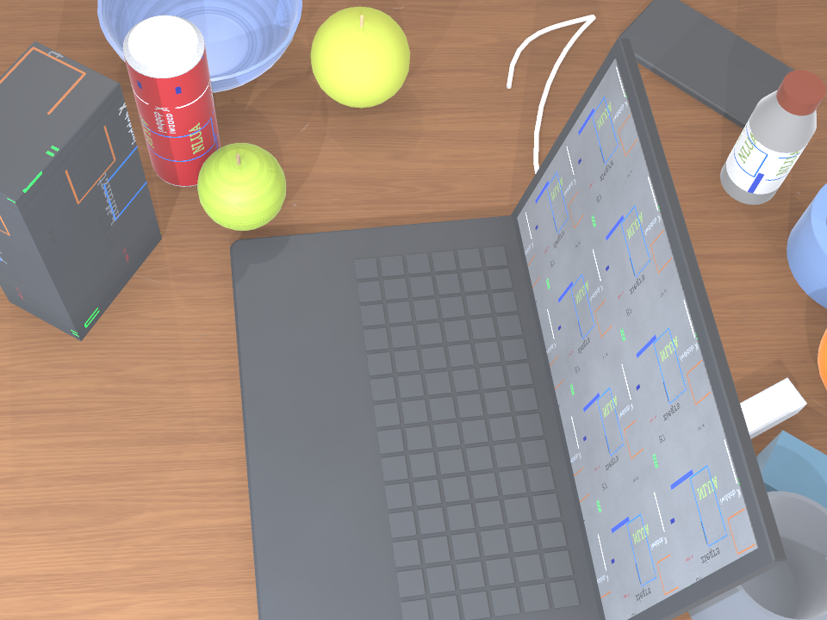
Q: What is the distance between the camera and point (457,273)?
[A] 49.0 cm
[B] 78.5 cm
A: B
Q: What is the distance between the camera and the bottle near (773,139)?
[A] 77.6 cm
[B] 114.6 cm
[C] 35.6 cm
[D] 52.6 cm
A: A
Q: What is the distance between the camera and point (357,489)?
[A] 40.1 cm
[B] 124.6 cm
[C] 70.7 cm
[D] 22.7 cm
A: C
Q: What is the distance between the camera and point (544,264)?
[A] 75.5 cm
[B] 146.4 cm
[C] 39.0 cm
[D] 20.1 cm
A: A
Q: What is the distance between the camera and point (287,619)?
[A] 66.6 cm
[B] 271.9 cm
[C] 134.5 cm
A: A
